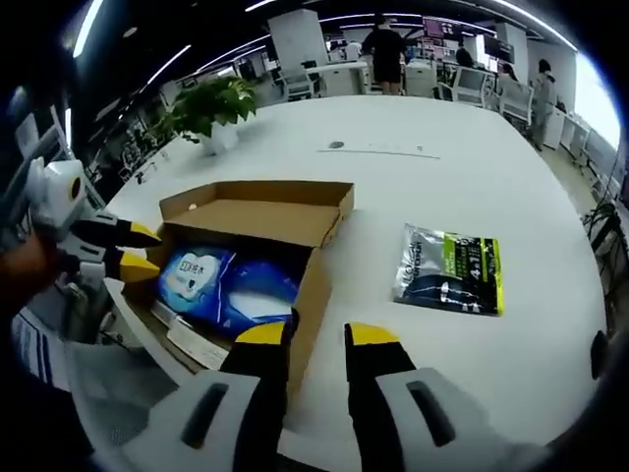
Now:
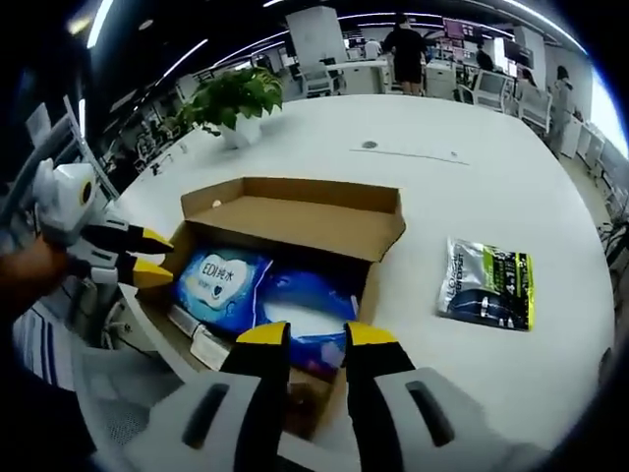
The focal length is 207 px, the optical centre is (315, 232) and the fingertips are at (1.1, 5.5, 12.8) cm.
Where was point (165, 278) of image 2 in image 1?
[151, 272]
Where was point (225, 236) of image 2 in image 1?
[198, 235]
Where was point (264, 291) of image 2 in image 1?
[230, 282]
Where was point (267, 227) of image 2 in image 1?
[234, 225]
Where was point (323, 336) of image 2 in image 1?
[273, 317]
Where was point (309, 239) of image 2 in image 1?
[267, 232]
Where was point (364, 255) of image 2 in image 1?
[308, 242]
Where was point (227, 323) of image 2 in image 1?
[198, 311]
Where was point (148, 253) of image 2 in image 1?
[136, 247]
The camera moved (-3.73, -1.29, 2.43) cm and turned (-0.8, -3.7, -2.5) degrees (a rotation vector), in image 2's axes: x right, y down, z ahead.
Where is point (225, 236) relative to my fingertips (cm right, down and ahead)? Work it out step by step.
Same point in image 1: (198, 235)
Lens distortion: too large to triangulate
Estimated depth: about 25.7 cm
Right of the camera: about -11.9 cm
Down from the camera: about 0.5 cm
Offset = (right, down, depth) - fingertips = (-11.9, 0.5, 25.7) - (1.1, 5.5, 12.8) = (-13.0, -5.0, 12.9) cm
Between the fingers? no
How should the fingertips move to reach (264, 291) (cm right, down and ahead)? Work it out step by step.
Same point in image 1: (230, 282)
Lens distortion: too large to triangulate
Estimated depth: about 22.2 cm
Right of the camera: about -5.6 cm
Down from the camera: about 6.6 cm
Offset = (right, down, depth) - fingertips = (-5.6, 6.6, 22.2) - (1.1, 5.5, 12.8) = (-6.7, 1.1, 9.4) cm
Between the fingers? no
